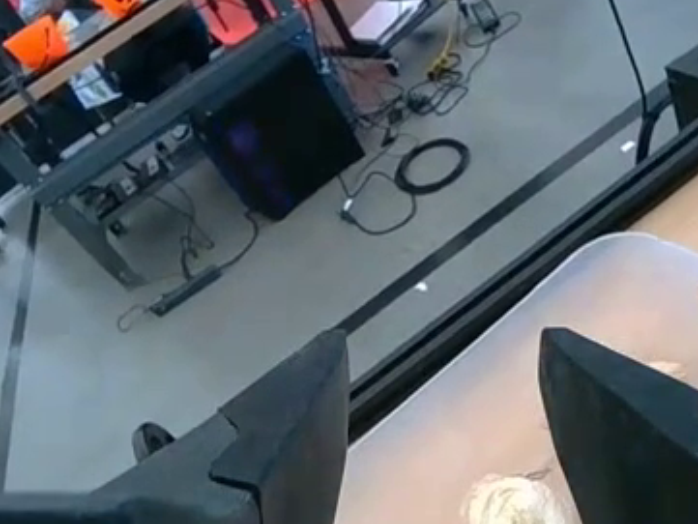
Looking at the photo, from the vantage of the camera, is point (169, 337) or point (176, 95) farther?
point (176, 95)

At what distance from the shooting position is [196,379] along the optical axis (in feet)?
6.370

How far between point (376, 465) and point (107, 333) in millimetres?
2371

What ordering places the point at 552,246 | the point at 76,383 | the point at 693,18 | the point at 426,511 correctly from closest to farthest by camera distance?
the point at 426,511
the point at 552,246
the point at 693,18
the point at 76,383

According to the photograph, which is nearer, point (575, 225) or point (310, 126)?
point (575, 225)

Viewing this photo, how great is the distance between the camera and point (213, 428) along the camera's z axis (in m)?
0.071

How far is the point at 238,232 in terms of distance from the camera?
249.9cm

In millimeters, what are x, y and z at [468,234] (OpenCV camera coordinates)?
(349, -79, 1804)

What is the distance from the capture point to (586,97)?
200.4 centimetres

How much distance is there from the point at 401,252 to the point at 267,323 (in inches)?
18.53

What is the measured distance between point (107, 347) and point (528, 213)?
1.589 m

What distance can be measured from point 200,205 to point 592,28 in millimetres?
1796

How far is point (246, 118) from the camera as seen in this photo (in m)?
2.239

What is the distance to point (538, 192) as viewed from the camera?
5.862ft

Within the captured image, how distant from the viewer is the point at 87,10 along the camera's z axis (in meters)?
2.281

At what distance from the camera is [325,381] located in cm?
8.7

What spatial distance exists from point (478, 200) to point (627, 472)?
6.145ft

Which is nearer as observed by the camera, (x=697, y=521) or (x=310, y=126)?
(x=697, y=521)

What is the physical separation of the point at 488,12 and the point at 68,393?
2.328 meters

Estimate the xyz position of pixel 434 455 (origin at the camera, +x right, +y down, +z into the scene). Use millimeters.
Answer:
(36, 81, 262)

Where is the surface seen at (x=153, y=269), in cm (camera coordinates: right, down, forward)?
(-79.7, 3.1, 261.8)

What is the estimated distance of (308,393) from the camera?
8.0cm

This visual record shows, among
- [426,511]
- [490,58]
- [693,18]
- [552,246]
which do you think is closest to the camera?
[426,511]
